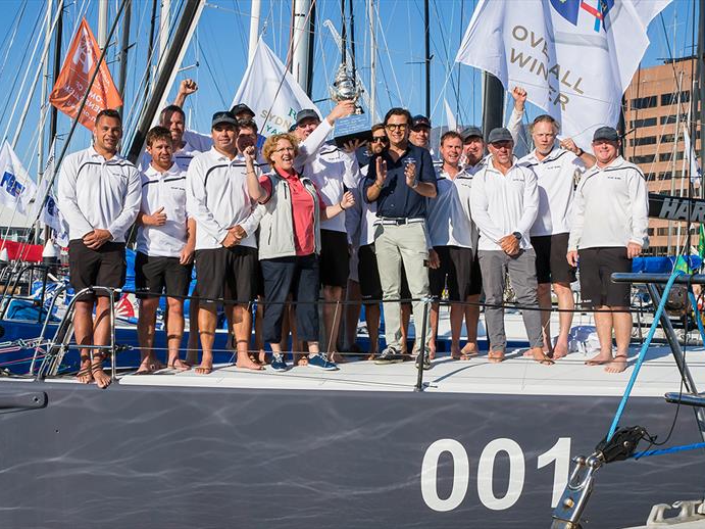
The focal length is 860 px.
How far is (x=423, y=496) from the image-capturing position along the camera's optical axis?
4.77 m

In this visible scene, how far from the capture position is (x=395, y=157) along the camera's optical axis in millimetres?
6073

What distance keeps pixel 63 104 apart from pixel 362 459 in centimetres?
701

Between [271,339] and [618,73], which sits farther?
[618,73]

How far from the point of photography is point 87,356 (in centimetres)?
533

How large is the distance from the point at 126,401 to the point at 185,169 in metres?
2.04

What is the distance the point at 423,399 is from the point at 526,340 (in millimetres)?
3613

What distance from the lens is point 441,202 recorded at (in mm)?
6412

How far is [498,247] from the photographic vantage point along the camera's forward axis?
20.2 feet

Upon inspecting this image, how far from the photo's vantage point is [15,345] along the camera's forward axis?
6253mm

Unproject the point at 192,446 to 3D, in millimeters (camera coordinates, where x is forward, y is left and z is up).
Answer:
(4839, 898, -1021)

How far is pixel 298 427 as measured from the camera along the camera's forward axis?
15.8 feet

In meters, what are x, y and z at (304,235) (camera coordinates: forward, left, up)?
(5.74, 0.32, 0.19)

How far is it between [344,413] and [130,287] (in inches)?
225

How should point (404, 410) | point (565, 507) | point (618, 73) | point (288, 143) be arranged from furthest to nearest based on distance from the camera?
point (618, 73)
point (288, 143)
point (404, 410)
point (565, 507)

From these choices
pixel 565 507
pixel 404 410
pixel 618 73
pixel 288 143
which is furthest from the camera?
pixel 618 73

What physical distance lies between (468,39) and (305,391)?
122 inches

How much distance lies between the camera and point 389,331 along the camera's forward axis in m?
5.87

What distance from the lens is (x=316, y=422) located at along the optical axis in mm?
4817

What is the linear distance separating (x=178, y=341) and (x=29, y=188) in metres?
9.65

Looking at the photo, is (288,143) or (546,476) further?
(288,143)

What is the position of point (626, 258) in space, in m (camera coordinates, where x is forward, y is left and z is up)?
(5.80, -1.85, 0.04)

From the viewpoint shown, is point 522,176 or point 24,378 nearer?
point 24,378
